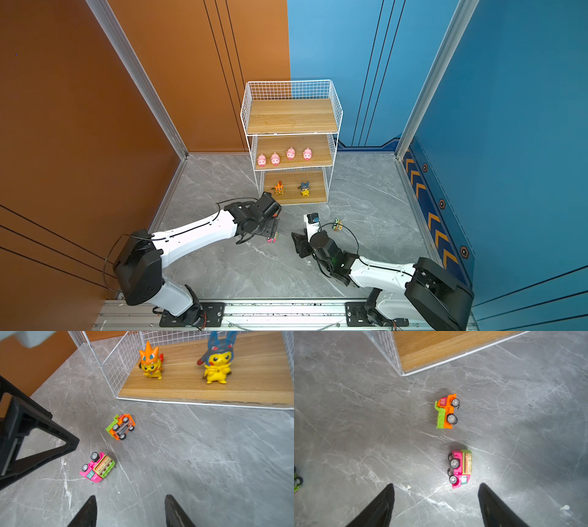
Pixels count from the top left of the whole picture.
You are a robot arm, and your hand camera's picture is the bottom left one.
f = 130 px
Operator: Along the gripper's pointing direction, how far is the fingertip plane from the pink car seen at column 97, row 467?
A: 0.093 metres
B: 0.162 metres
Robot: A
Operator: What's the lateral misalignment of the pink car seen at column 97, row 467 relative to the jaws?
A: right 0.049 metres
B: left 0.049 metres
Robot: B
